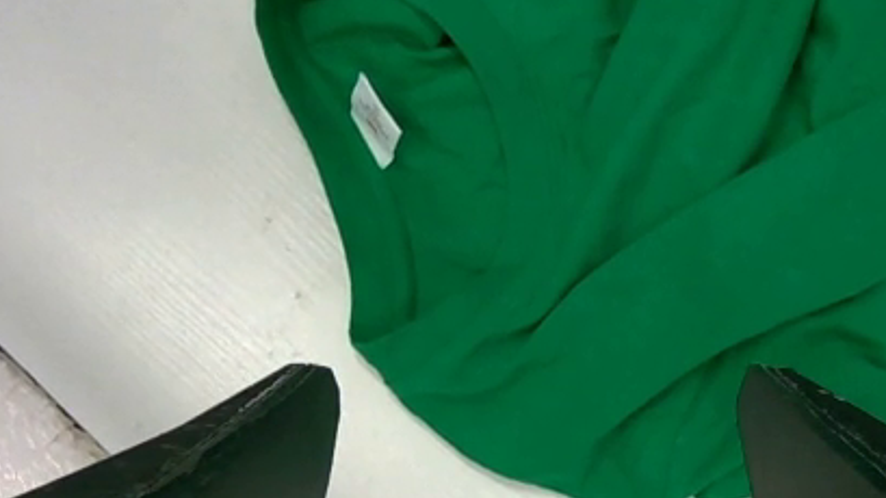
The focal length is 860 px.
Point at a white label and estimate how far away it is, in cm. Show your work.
Pixel: (371, 115)
Opposite edges: (356, 87), (394, 155)
Size in the image = √((394 − 356)² + (155 − 87)²) = 78 px
True size ≈ 3.2 cm
Distance = focal length × true size ÷ size in the image = 860 × 3.2 ÷ 78 = 35.3 cm
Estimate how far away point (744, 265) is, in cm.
32.1
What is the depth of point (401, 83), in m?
0.364
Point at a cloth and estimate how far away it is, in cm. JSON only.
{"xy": [655, 40], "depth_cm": 34.0}
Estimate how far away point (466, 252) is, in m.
0.361
